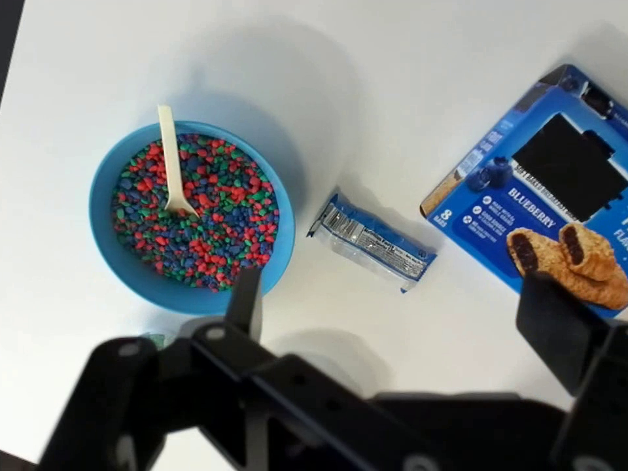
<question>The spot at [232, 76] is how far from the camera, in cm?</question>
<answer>41.9 cm</answer>
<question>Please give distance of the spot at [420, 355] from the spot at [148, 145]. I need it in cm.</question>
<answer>34.6 cm</answer>
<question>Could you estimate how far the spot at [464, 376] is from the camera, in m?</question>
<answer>0.526 m</answer>
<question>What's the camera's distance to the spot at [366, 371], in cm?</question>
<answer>53.1 cm</answer>
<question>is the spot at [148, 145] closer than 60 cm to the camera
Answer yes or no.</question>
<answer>yes</answer>
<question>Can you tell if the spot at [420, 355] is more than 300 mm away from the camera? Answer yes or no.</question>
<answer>yes</answer>
